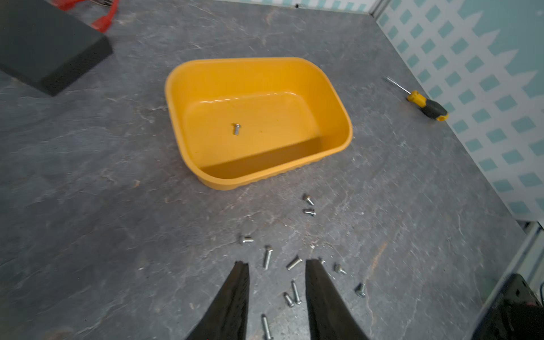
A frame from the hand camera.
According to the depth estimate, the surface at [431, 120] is 0.50 m from the camera.
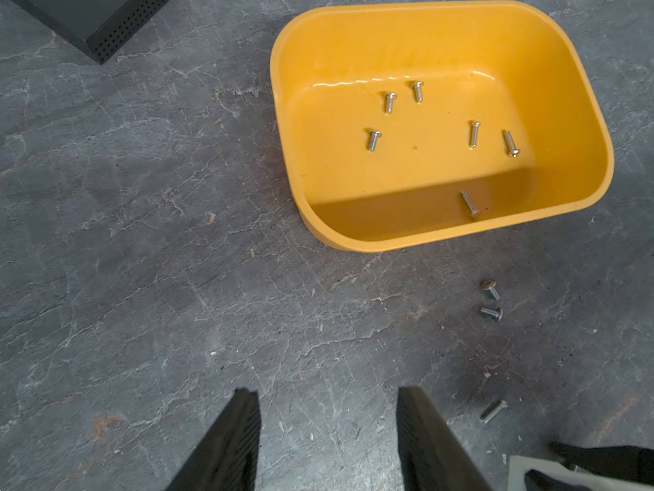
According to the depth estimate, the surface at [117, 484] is 0.20 m from the camera.
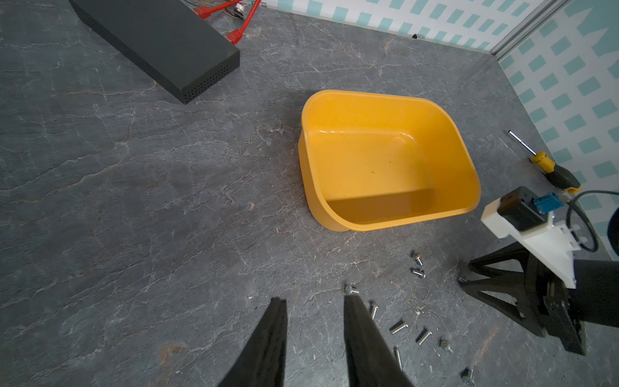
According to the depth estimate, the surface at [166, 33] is 0.26 m from the camera.
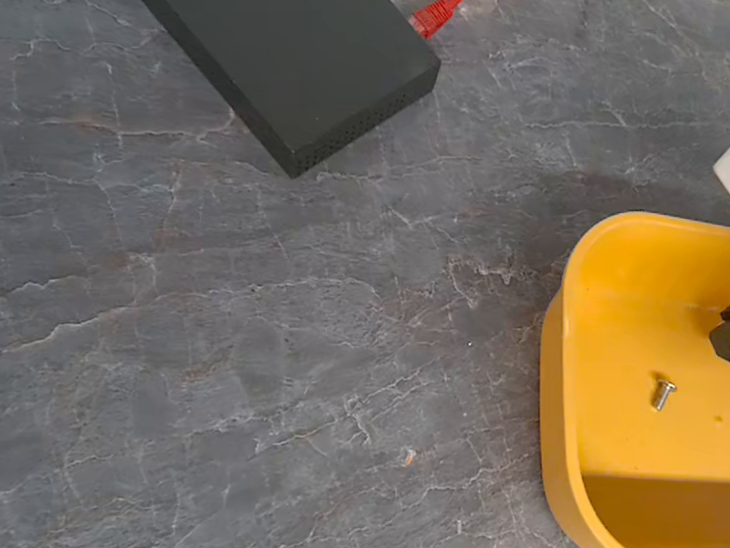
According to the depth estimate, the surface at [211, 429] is 0.32 m from the camera.
